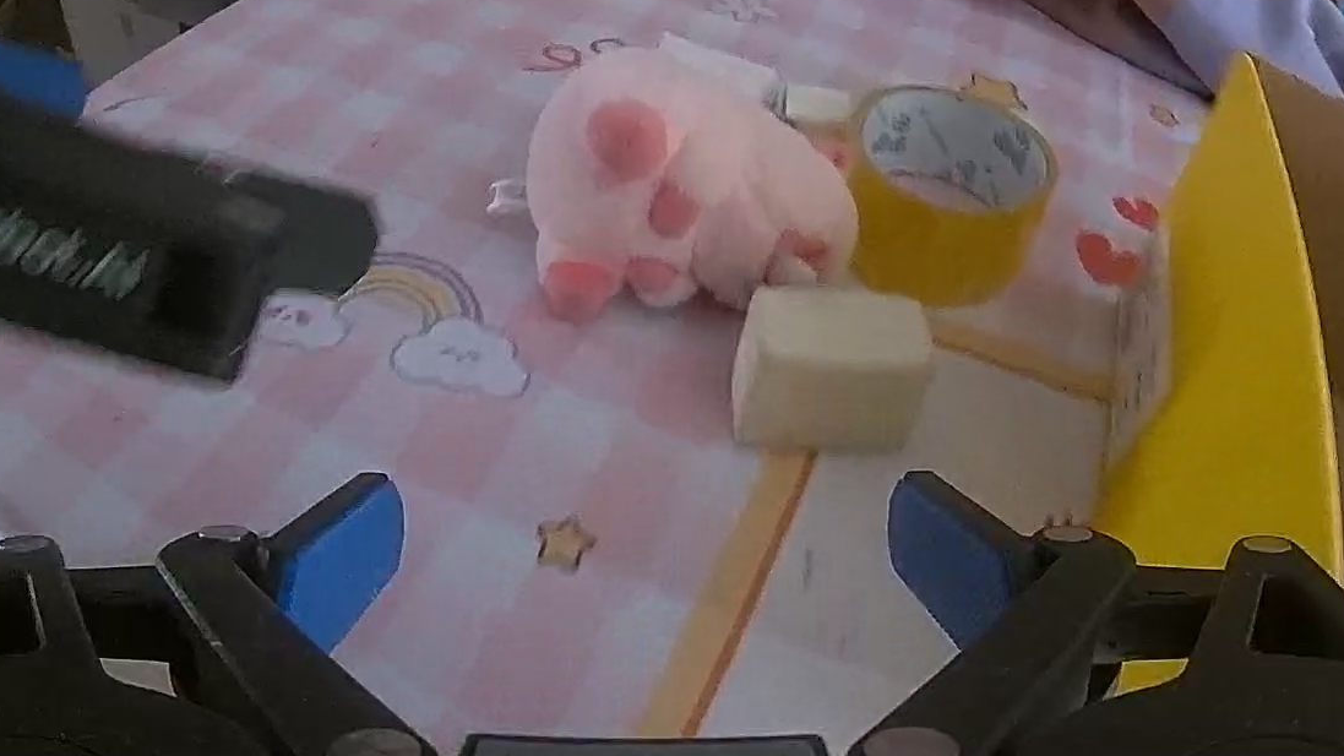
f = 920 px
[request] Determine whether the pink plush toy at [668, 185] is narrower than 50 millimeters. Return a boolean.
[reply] false
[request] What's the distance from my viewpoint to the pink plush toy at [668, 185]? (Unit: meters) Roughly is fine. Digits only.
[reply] 0.27
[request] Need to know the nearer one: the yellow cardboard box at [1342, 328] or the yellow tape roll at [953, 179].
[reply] yellow cardboard box
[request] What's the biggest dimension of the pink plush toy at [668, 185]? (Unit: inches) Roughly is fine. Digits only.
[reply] 4
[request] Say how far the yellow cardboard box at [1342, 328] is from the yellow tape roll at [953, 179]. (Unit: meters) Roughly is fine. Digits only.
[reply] 0.18
